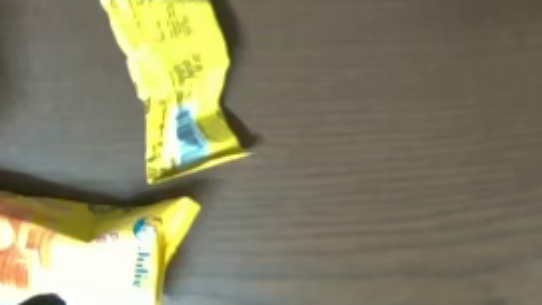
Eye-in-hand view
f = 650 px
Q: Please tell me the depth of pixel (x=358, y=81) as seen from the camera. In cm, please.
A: approximately 35.2 centimetres
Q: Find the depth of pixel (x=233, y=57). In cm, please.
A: approximately 34.8 centimetres
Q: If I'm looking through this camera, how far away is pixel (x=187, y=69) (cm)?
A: approximately 31.6 centimetres
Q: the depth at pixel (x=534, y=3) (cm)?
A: approximately 35.5 centimetres
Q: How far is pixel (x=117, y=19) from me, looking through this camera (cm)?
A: approximately 31.3 centimetres
